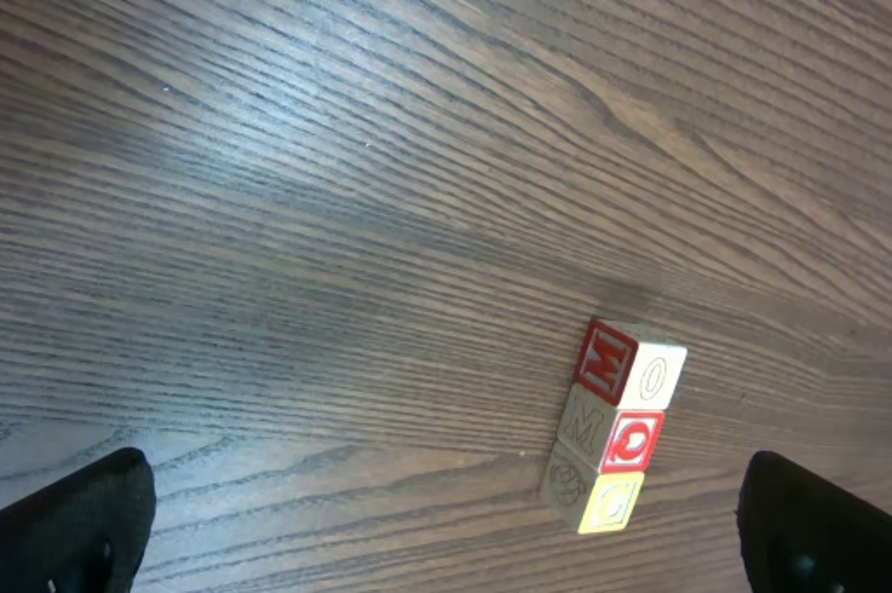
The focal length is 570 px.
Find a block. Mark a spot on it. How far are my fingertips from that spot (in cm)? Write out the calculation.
Where the fingertips would meet: pixel (431, 481), depth ≈ 9.5 cm
Block: pixel (630, 359), depth ≈ 23.2 cm
Ahead = object depth - fingertip depth = 23.2 - 9.5 = 13.7 cm
Right of the fingertips ≈ 8.0 cm
Down from the fingertips ≈ -0.2 cm
Distance = √(ahead² + right² + down²) = √(13.7² + 8.0² + (-0.2)²) = 15.9 cm
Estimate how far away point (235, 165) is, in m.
0.172
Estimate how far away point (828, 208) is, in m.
0.310
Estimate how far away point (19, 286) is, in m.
0.156
